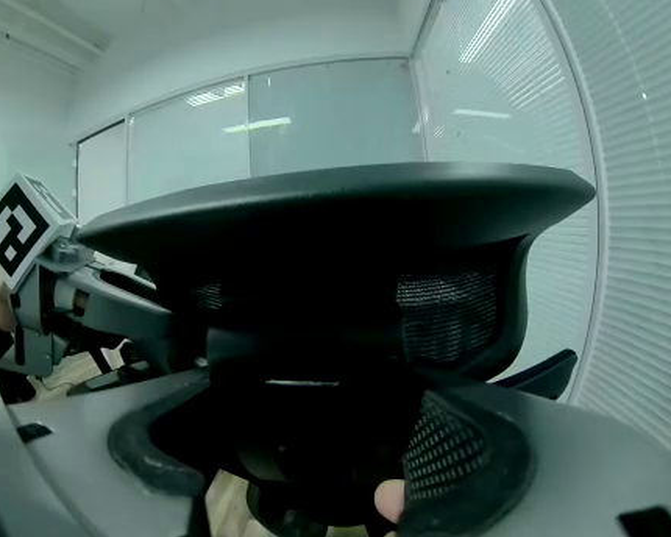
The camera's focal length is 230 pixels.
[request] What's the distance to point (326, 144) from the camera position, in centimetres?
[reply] 155.1
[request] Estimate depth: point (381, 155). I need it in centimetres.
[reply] 155.5
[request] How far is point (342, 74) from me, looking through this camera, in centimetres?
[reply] 146.8
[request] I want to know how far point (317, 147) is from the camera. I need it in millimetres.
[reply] 1556
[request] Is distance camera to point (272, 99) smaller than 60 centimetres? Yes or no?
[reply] No.
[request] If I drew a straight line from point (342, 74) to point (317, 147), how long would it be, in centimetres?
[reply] 64.9
